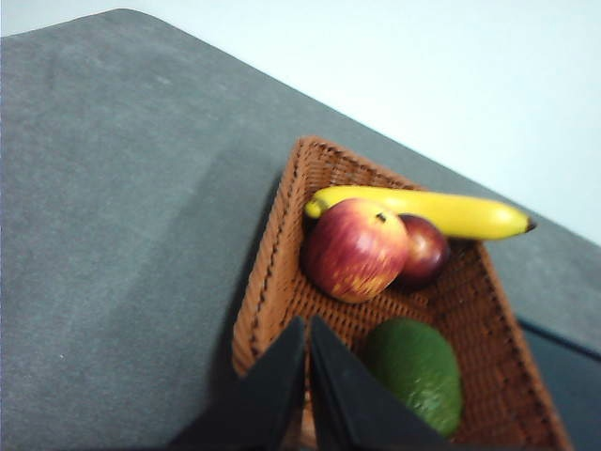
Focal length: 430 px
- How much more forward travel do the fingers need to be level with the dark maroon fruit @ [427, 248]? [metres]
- Around 0.201 metres.
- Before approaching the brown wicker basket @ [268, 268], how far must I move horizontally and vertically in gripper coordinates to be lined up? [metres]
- Left: 0.022 metres, then down: 0.031 metres.
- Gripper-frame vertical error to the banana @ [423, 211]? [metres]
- Down: 0.049 metres.
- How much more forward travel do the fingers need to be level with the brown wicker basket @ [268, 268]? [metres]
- Around 0.102 metres.
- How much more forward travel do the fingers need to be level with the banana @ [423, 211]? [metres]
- Around 0.253 metres.
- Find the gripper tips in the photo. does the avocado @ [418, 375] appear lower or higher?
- Lower.
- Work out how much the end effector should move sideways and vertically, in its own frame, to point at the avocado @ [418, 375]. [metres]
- Right: 0.059 metres, then down: 0.085 metres.
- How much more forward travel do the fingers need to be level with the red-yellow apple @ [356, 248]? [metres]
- Around 0.154 metres.
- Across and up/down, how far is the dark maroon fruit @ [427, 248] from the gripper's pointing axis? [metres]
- Right: 0.093 metres, then down: 0.062 metres.
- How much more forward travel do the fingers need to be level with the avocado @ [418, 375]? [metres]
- Around 0.083 metres.
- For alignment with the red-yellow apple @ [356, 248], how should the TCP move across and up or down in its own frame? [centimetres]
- Right: 3.1 centimetres, then down: 4.2 centimetres.
